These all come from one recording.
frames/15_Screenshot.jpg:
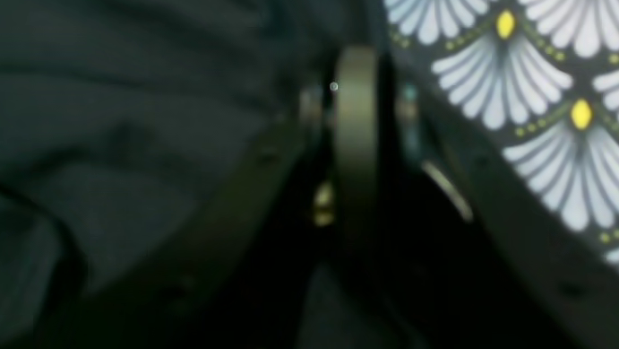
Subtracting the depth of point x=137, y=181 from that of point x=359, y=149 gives -5 centimetres.
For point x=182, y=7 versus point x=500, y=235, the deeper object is point x=182, y=7.
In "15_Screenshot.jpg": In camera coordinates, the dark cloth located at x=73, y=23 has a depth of 16 centimetres.
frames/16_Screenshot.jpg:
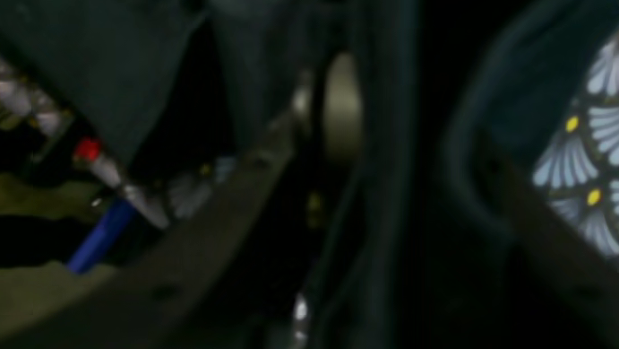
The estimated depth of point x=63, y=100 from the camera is 29 centimetres.
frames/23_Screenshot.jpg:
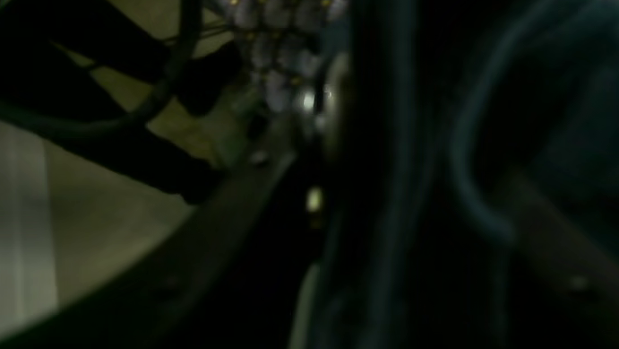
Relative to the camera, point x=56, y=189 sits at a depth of 163 centimetres.
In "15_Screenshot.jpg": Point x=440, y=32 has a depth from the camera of 12 centimetres.
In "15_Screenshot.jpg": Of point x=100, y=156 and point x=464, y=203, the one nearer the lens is point x=464, y=203.
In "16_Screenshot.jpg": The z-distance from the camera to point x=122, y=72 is 23 centimetres.
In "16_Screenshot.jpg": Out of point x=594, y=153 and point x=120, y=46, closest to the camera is point x=594, y=153.
